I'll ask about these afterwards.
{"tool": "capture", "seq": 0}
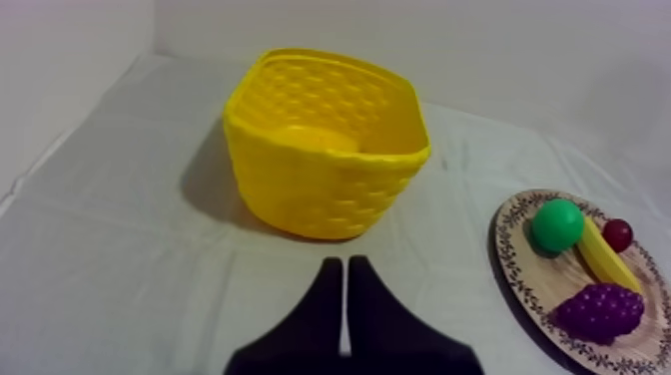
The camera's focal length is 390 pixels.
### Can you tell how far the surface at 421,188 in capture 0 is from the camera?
48.8 centimeters

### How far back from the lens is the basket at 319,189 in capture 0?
32.8 centimeters

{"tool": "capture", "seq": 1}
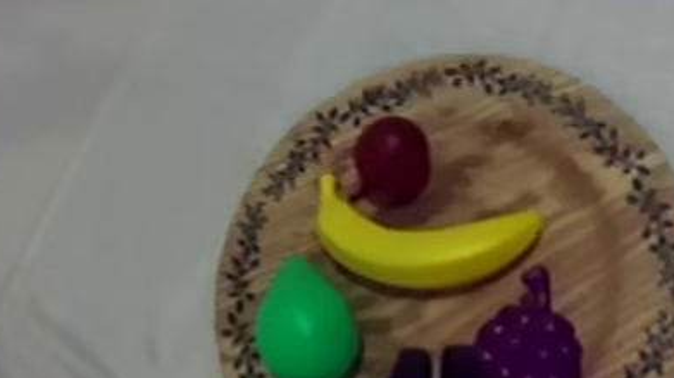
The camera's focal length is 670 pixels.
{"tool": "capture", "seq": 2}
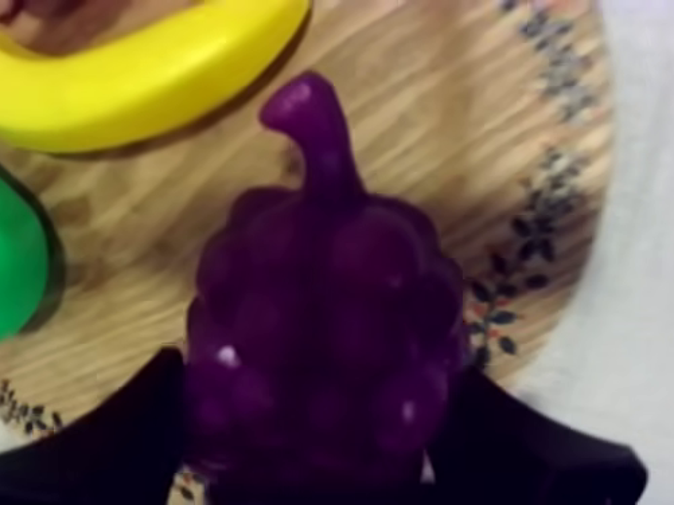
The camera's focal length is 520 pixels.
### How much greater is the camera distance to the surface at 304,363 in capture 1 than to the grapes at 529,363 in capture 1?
5.3 centimeters

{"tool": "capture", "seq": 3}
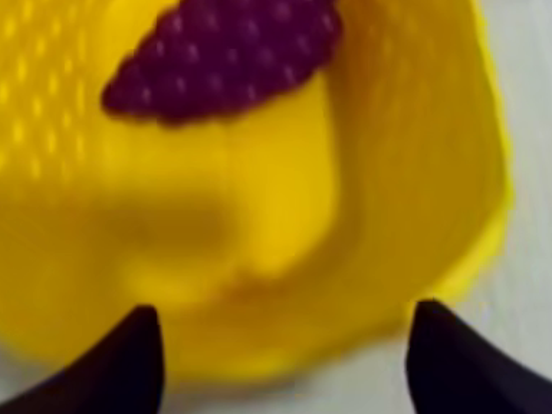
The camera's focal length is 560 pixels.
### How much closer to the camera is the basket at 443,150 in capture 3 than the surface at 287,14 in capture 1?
38.6 centimeters

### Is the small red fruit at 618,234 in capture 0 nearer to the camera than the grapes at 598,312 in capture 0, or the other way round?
the grapes

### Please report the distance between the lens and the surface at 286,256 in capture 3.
27.0 centimeters

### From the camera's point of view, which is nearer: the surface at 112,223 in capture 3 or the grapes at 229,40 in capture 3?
the grapes at 229,40 in capture 3

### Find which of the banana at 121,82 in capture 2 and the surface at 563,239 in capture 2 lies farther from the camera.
the surface at 563,239 in capture 2

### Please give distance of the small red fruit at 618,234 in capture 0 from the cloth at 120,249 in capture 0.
61.4 centimeters

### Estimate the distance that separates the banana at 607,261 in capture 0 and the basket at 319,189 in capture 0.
37.6 centimeters

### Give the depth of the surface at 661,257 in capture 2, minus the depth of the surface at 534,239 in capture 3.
-9.5 centimeters

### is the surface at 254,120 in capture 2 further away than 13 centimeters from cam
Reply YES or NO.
YES

